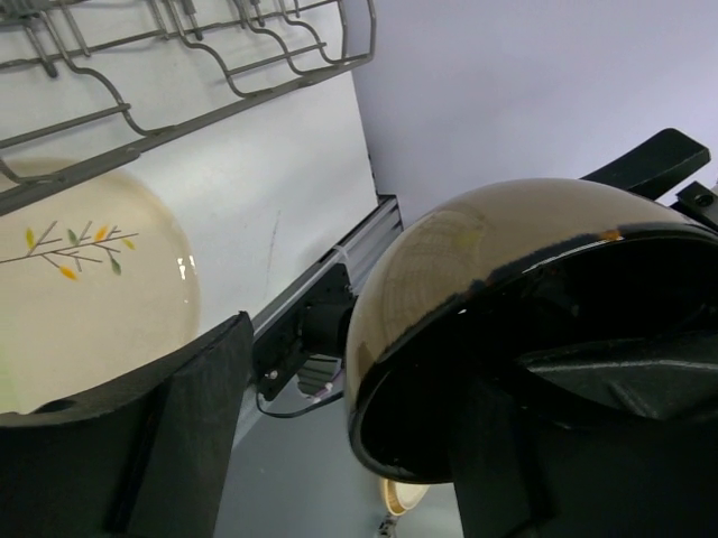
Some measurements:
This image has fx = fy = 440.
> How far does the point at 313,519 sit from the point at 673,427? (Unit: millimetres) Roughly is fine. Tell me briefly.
Somewhere around 644 mm.
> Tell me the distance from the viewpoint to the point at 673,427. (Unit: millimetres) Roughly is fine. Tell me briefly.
Somewhere near 40 mm.
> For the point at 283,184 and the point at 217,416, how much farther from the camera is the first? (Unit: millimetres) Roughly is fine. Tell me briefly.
380 mm, approximately.
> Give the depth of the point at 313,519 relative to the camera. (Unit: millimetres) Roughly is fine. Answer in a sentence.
It's roughly 591 mm from the lens.
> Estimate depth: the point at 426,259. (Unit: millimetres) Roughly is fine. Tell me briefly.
102 mm or so.
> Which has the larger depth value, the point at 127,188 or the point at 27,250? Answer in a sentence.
The point at 127,188 is the more distant one.
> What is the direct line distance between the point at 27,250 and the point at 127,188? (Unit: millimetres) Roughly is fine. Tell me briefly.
Roughly 80 mm in a straight line.
